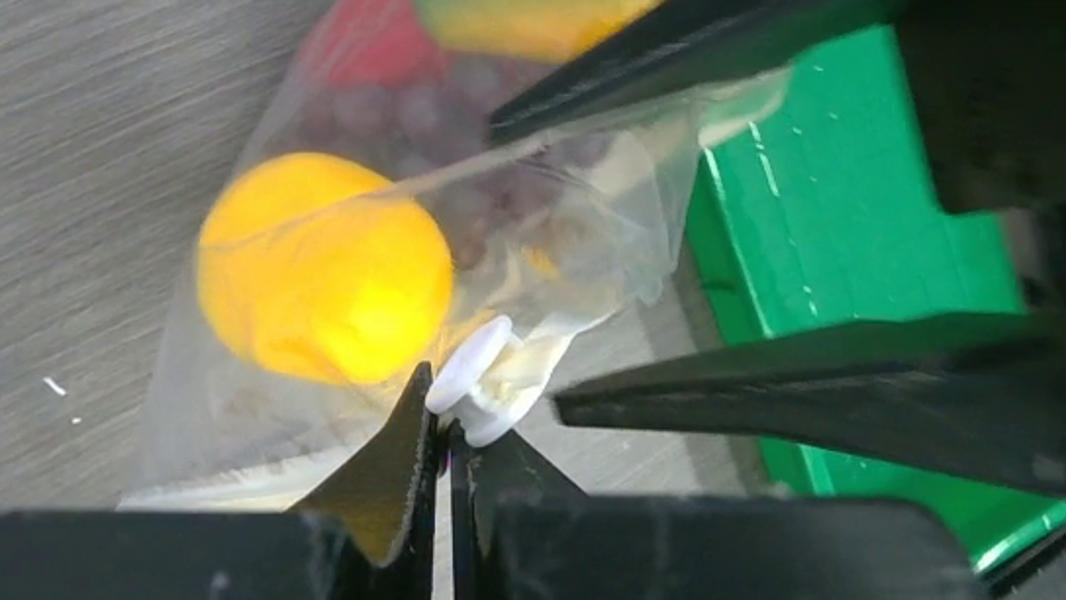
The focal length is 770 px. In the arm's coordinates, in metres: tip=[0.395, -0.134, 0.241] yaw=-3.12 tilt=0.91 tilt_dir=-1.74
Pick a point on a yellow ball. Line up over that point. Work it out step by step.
Yellow ball: at (326, 269)
Going straight down, the gripper lands at: (397, 350)
Error right in the picture ≈ -0.019 m
Error up in the picture ≈ 0.022 m
Picture right, in the arm's axes = (cos(yaw), sin(yaw)) = (cos(-3.12), sin(-3.12)) = (-1.000, -0.022)
Picture up, in the arm's axes = (-sin(yaw), cos(yaw)) = (0.022, -1.000)
Move = error right * picture right + error up * picture up = -0.019 * (-1.000, -0.022) + 0.022 * (0.022, -1.000) = (0.019, -0.022) m
Goal = tip + move = (0.395, -0.134) + (0.019, -0.022) = (0.414, -0.156) m
Distance to move = sqrt(0.019^2 + (-0.022)^2) = 0.029 m
Lined up to begin with (within 0.02 m)? 0.029 >= 0.02, so no
